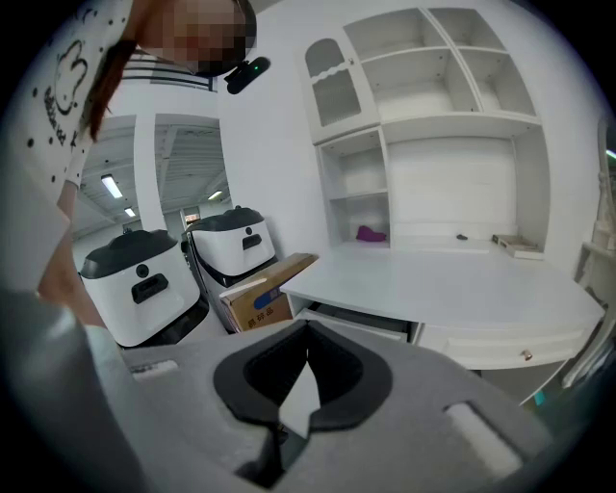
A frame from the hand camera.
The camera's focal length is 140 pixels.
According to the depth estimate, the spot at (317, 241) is 1.041m from the camera.
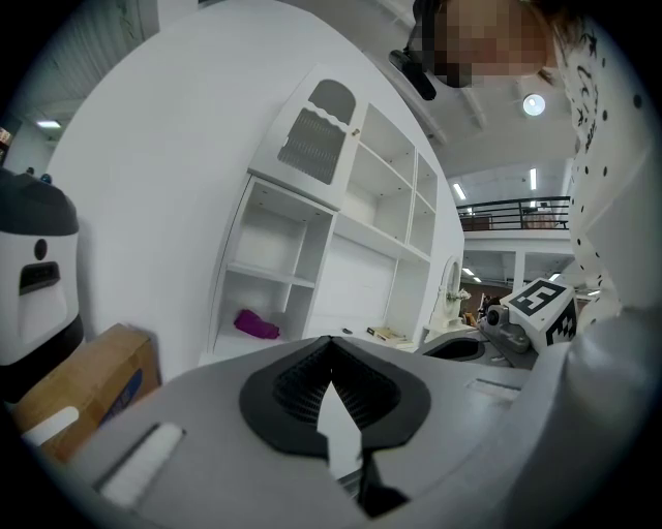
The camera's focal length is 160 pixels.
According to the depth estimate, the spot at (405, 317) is 0.880m from the camera.
